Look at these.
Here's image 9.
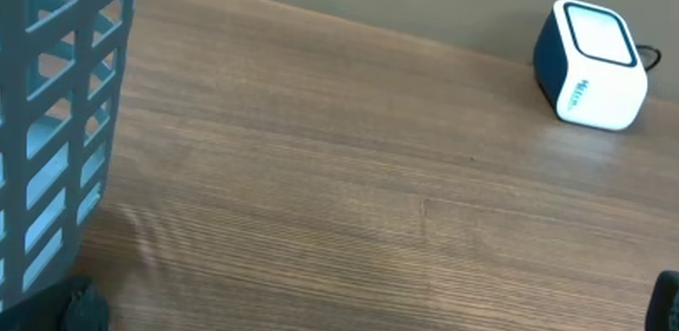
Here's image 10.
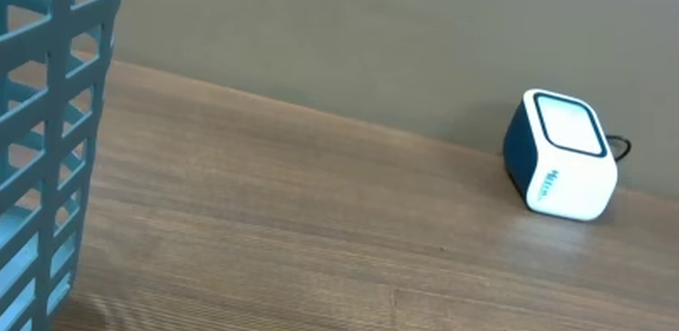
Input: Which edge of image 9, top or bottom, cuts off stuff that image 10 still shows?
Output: Top.
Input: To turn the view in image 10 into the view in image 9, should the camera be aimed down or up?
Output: Down.
